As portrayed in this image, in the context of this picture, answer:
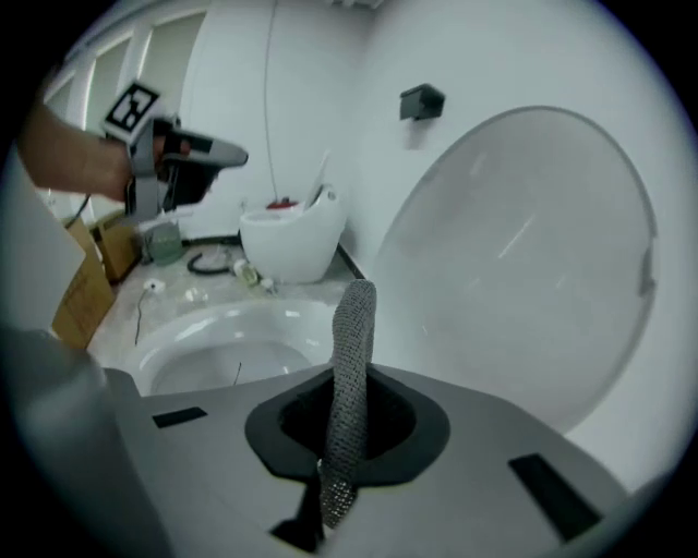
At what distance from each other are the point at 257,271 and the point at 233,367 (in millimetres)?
911

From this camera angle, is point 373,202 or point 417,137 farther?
point 373,202

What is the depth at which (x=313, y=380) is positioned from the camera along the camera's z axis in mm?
79

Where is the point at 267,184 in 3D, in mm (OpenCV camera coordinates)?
(-832, -937, 1350)

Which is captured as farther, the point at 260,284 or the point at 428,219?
the point at 260,284

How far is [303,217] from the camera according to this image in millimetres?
852

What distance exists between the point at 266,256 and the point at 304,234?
11.35 inches

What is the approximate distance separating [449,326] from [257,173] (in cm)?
183.1

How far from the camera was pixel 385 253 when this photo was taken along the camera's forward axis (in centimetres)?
32.3

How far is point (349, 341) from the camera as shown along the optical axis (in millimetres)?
94

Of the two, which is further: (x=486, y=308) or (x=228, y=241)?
(x=228, y=241)

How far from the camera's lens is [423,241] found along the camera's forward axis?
0.250 meters

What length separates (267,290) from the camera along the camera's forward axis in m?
1.035

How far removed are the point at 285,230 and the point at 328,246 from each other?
0.283 m

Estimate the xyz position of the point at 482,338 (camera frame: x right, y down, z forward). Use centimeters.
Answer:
(15.1, 6.6, 16.1)

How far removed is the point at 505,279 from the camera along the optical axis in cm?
14.4

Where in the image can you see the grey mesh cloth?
(352,350)

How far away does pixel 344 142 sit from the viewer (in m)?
1.327
